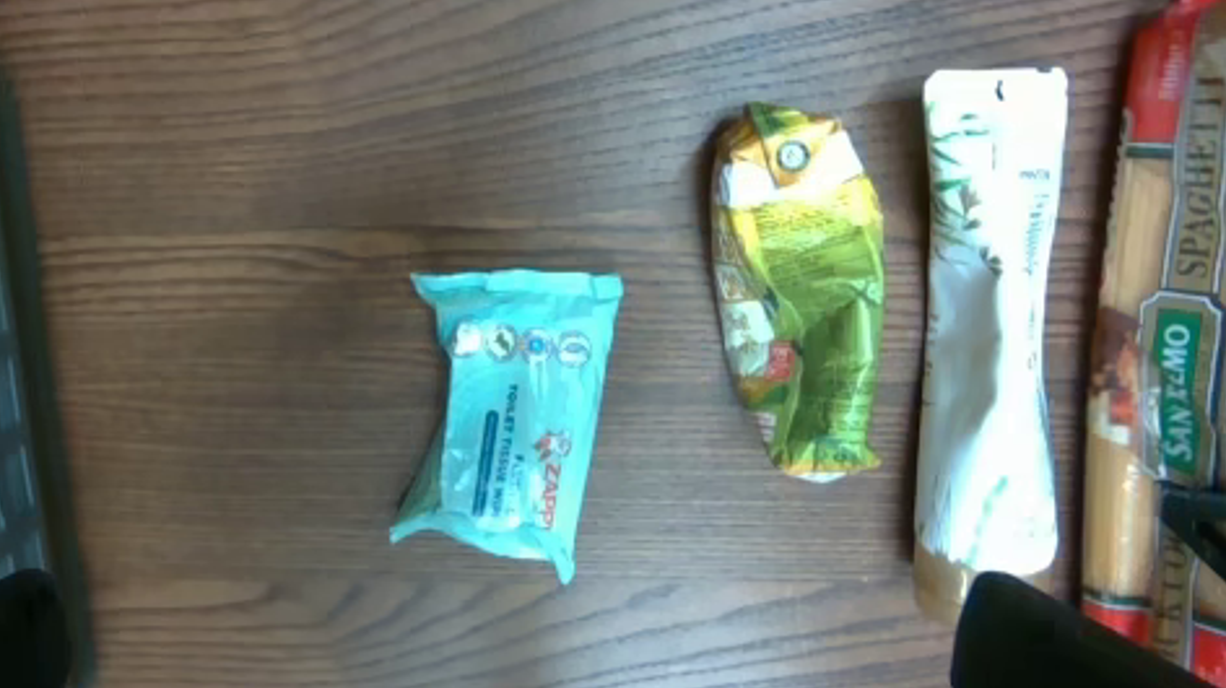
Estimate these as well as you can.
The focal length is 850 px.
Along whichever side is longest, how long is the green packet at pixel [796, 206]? Around 5.1 inches
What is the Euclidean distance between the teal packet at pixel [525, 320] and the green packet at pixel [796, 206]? Around 4.4 inches
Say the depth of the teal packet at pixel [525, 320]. Around 13.4 inches
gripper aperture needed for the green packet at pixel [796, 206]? Around 2.4 inches
